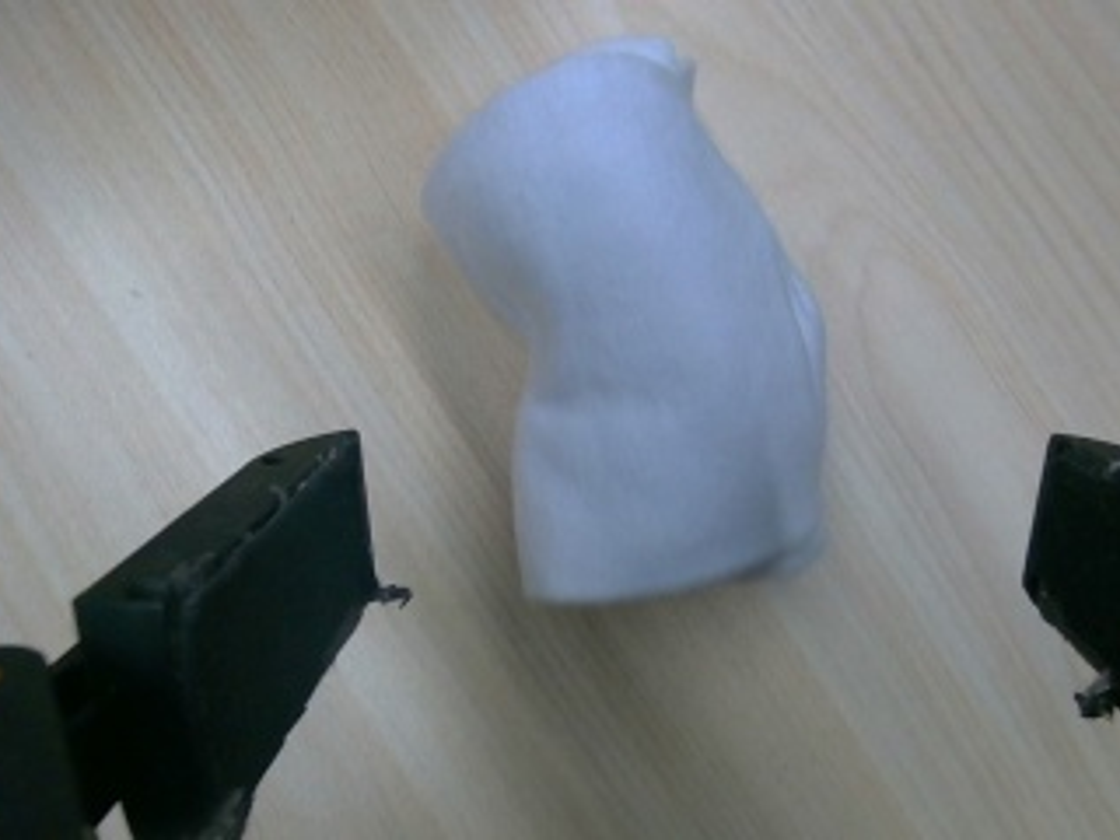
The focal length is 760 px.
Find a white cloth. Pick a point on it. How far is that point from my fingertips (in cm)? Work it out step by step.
Where the fingertips would meet: at (691, 478), depth ≈ 11.2 cm
White cloth: at (593, 215), depth ≈ 11.7 cm
Forward = object depth − fingertip depth = 11.7 − 11.2 = 0.5 cm
Right of the fingertips ≈ -1.5 cm
Down from the fingertips ≈ -4.0 cm
Total distance = √(forward² + right² + down²) = √(0.5² + (-1.5)² + (-4.0)²) = 4.3 cm
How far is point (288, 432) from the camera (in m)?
0.153
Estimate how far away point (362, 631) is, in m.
0.151
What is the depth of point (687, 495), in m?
0.120
